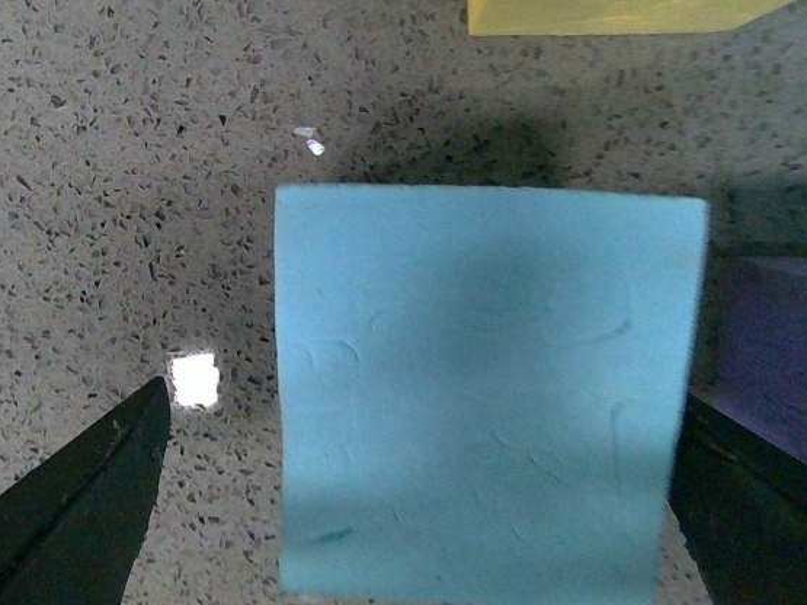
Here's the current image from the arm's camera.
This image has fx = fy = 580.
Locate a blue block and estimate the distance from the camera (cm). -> (486, 387), 7.4 centimetres
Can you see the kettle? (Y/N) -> N.
